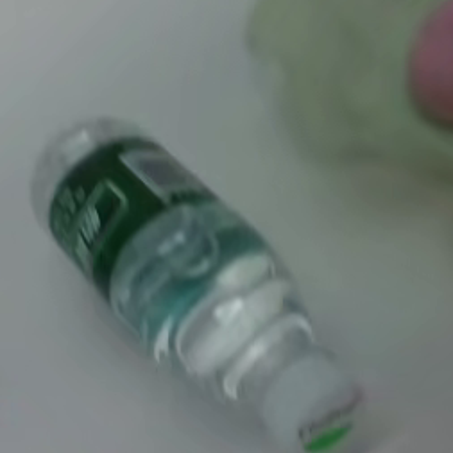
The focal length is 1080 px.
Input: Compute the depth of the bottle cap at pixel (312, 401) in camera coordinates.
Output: The bottle cap at pixel (312, 401) sits about 13.6 in away.
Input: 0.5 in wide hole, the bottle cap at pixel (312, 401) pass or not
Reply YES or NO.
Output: NO
